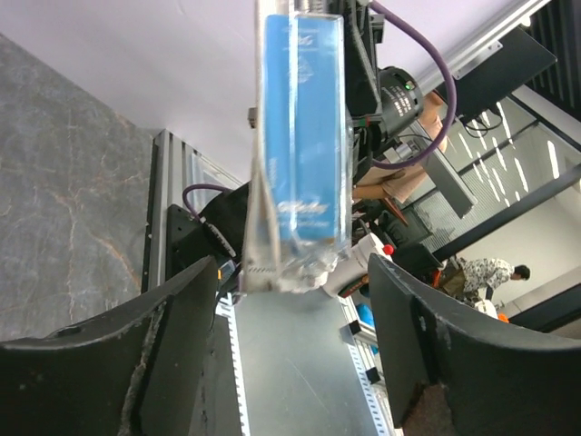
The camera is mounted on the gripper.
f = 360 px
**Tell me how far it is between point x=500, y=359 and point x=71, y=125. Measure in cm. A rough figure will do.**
56 centimeters.

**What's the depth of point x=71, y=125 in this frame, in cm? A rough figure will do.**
48 centimeters.

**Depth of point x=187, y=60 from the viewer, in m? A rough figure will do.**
0.60 meters.

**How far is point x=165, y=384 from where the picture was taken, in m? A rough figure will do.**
0.09 meters.

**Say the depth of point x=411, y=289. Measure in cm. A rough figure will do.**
10 centimeters.

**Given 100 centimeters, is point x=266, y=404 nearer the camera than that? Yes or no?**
Yes.

